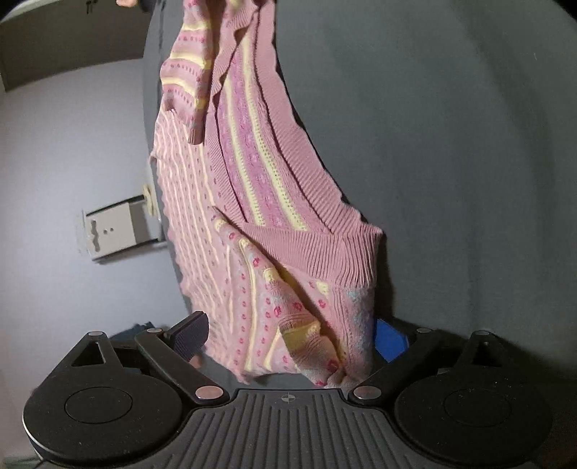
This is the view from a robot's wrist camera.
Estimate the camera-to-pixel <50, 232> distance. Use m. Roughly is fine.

1.3 metres.

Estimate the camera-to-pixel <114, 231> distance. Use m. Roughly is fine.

1.5 metres.

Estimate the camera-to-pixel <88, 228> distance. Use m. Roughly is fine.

1.4 metres.

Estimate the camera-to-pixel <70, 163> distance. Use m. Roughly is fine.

1.5 metres.

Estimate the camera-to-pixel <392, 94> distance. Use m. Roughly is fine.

0.1 metres.

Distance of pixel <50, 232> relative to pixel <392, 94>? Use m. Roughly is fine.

2.0 metres.

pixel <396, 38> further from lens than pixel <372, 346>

No.

